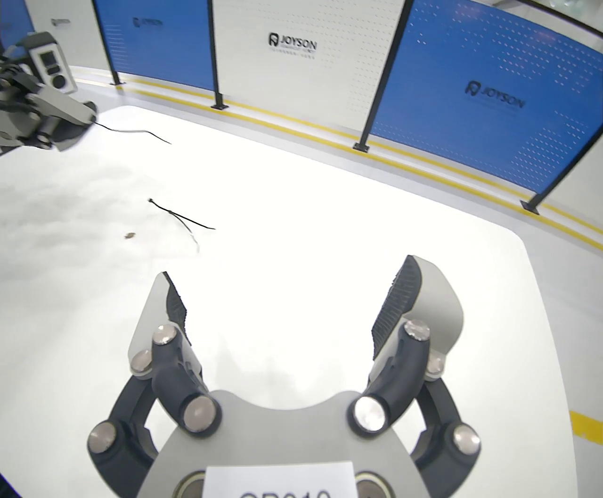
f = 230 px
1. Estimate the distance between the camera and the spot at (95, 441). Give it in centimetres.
6cm
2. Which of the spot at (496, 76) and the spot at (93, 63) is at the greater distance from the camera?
The spot at (93, 63)
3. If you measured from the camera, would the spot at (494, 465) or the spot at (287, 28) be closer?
The spot at (494, 465)
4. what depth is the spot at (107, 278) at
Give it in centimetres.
27cm
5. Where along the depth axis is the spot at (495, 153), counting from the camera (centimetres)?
160cm
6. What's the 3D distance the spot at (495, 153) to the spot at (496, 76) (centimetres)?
55cm
